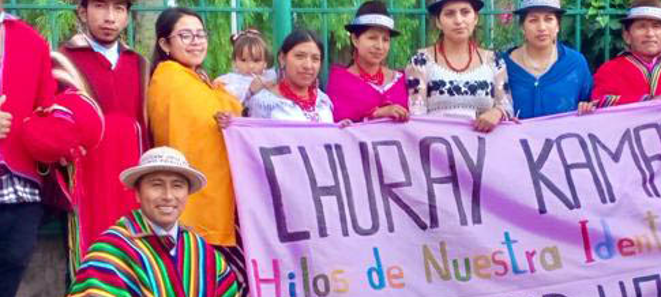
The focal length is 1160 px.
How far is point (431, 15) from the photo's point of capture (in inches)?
220

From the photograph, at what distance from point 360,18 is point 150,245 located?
1620 mm

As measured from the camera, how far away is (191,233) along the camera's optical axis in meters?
4.38

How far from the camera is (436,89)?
542cm

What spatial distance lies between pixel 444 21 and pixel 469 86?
0.32m

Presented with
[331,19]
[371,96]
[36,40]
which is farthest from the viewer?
[331,19]

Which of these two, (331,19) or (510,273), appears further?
(331,19)

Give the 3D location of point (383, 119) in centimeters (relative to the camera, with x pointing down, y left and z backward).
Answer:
(-13, -24, -522)

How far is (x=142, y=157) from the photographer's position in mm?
4353

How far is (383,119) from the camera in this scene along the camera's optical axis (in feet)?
17.1

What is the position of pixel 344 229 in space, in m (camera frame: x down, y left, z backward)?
(0.35, -0.06, -5.02)

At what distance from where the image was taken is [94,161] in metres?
4.79

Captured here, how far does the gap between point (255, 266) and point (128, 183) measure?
825 mm

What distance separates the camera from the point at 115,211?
4819mm

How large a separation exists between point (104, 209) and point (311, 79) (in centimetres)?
108

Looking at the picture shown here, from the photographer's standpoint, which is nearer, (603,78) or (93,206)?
(93,206)

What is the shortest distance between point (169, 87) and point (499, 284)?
5.43 feet

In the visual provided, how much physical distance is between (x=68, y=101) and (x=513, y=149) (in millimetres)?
1991

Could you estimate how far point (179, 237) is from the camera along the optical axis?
433 cm

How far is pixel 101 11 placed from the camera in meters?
4.78

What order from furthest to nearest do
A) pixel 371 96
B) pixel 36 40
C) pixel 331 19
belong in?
pixel 331 19 > pixel 371 96 > pixel 36 40

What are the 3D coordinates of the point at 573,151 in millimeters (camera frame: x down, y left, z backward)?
(14, -1125, -5312)

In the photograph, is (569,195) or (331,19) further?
(331,19)
